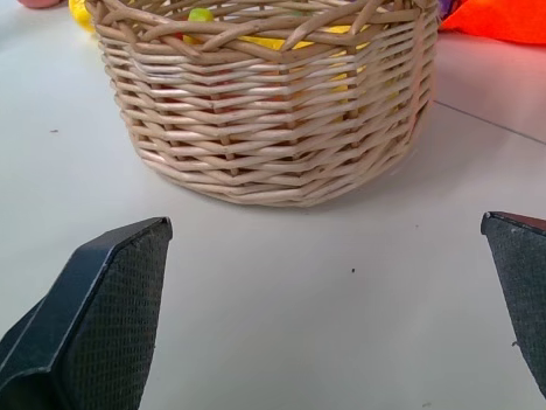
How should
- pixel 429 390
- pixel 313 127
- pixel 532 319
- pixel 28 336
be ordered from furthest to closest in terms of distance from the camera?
pixel 313 127 > pixel 429 390 > pixel 532 319 > pixel 28 336

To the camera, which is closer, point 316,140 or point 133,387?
point 133,387

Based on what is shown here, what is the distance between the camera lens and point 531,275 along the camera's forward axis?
0.083 meters

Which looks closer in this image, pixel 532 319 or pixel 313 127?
pixel 532 319

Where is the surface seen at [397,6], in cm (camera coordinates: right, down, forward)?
(5.3, -8.5, 19.5)

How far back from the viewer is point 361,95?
20.4 cm

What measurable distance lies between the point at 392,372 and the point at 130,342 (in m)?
0.112

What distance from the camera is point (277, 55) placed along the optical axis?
0.179 metres

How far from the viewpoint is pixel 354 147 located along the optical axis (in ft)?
0.716

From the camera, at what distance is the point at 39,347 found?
5.9 centimetres

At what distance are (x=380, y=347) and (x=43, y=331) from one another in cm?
13.3

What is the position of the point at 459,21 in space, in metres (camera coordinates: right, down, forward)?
(0.157, -0.155, 0.384)

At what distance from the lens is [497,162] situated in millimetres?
252

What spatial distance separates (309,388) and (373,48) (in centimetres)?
13.7

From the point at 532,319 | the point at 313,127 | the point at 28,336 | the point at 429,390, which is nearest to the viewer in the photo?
the point at 28,336

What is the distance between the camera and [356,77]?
196 millimetres

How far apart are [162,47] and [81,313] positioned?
0.155 meters

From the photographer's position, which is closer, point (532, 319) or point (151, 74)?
point (532, 319)

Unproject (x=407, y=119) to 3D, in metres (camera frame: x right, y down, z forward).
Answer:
(0.071, -0.045, 0.239)

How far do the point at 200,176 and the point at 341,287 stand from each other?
9.3cm

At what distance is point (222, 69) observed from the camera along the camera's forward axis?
0.189 metres

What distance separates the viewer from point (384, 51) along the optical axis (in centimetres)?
19.8
